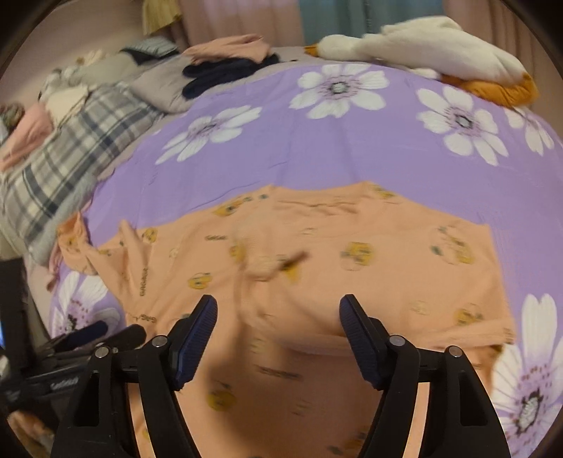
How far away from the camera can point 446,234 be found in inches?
6.40

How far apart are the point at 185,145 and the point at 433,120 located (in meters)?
0.52

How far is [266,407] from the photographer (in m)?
0.12

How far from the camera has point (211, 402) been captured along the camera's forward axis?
0.12 m

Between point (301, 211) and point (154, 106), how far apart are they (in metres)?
0.81

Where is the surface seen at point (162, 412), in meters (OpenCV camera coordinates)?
(-0.033, 0.047, 0.040)

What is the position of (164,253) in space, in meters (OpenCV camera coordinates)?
(-0.128, 0.012, 0.215)

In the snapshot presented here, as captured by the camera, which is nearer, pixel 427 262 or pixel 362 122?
pixel 427 262

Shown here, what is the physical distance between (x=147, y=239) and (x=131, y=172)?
0.953 ft

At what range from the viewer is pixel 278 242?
203mm

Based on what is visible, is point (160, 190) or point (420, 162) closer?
point (420, 162)

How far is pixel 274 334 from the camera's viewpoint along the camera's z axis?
15.2 centimetres

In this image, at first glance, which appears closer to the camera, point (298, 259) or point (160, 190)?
point (298, 259)

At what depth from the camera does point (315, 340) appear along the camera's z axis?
0.14 m

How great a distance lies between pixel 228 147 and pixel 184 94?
455 millimetres

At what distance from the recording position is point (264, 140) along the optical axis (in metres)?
0.34

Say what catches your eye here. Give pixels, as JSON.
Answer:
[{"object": "plaid grey-and-cream blanket", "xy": [67, 169]}]

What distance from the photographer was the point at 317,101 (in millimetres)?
396
